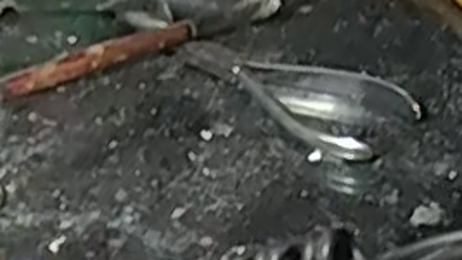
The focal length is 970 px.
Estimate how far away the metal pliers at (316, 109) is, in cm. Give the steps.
Opposite edges: (184, 61), (422, 111)
Actual size parallel to the image plane ~ 10.5 cm
Size in the image = sqrt((422 - 184)**2 + (111 - 61)**2) = 243 px
Distance = focal length * actual size / size in the image = 970 * 10.5 / 243 = 41.9 cm
